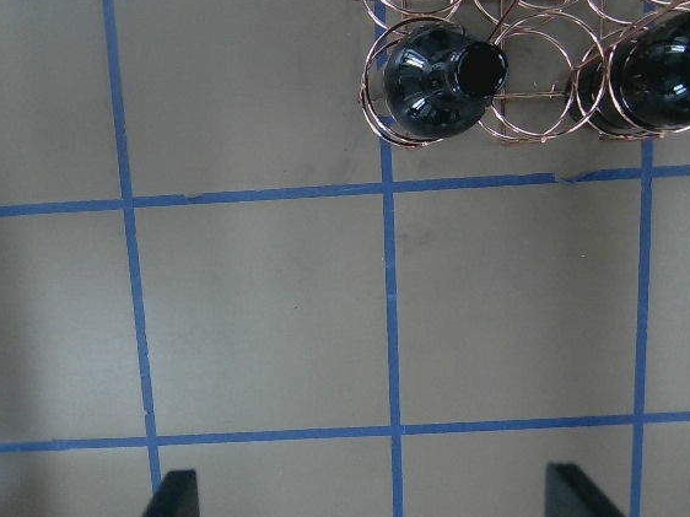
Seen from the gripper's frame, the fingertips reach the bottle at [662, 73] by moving 20 cm right, 16 cm up and 22 cm forward.
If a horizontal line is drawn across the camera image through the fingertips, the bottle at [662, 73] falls above it.
